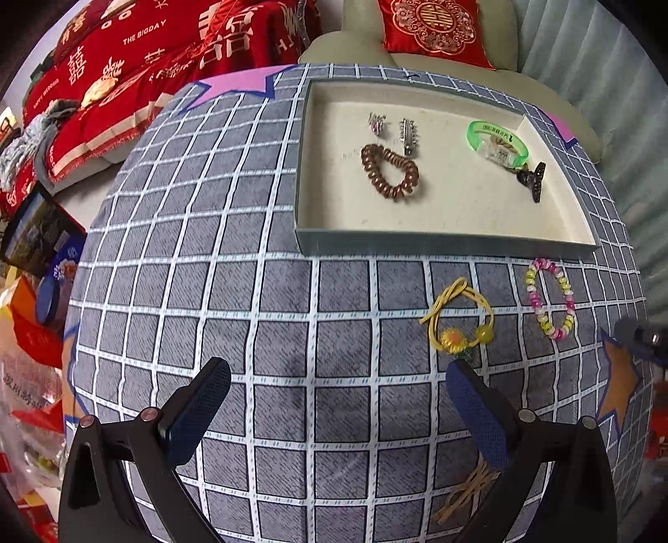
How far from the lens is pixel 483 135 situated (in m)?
0.232

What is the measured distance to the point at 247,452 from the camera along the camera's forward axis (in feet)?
0.435

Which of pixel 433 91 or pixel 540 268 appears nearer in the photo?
pixel 540 268

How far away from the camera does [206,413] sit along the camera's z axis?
0.078 meters

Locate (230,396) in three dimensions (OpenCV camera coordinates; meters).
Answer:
(-0.069, 0.071, 0.145)

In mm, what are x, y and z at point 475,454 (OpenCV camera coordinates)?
(95, 116, 131)

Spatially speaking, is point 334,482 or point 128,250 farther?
point 128,250

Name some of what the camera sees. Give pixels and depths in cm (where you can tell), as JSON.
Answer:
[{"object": "red cushion", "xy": [434, 29]}, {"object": "yellow flower hair tie", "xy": [459, 321]}, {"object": "cream tray", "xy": [442, 244], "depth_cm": 16.2}, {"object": "pink-and-yellow bead bracelet", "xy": [548, 299]}, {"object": "brown coil hair tie", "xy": [388, 171]}, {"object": "green bangle", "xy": [496, 141]}]

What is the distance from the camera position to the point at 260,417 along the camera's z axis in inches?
5.55

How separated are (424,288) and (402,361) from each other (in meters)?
0.052

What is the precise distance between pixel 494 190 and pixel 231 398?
27.9 centimetres

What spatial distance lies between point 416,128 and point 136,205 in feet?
1.006

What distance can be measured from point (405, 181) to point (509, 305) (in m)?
0.124

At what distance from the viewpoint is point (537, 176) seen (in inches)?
7.27

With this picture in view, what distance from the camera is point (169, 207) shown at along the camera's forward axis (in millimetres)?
196

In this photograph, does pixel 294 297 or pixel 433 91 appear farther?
pixel 433 91

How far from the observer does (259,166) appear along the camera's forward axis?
0.209 meters

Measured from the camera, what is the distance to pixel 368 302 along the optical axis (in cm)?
16.7
